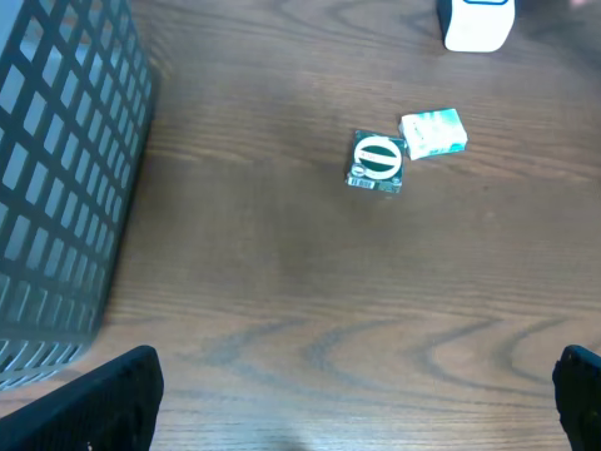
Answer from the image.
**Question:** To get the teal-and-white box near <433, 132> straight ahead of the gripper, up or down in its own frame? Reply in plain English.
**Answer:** The gripper should go down.

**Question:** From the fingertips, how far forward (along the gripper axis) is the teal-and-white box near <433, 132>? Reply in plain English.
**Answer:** Approx. 42 cm.

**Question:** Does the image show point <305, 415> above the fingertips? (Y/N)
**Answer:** N.

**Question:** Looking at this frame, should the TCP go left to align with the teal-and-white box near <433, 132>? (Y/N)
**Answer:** N

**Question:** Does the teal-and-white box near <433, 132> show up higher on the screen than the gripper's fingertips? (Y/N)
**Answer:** Y.

